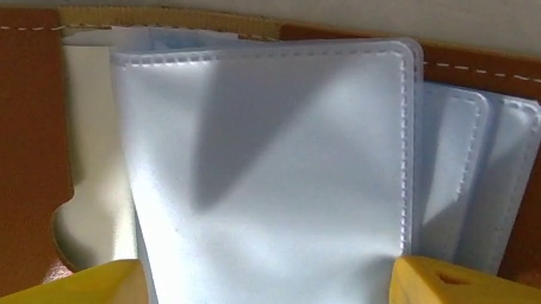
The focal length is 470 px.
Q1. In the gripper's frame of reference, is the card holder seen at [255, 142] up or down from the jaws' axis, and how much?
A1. up by 27 mm

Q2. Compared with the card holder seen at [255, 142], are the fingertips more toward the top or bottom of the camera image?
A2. bottom

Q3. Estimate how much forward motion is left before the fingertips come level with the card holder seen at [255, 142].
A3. 10 mm

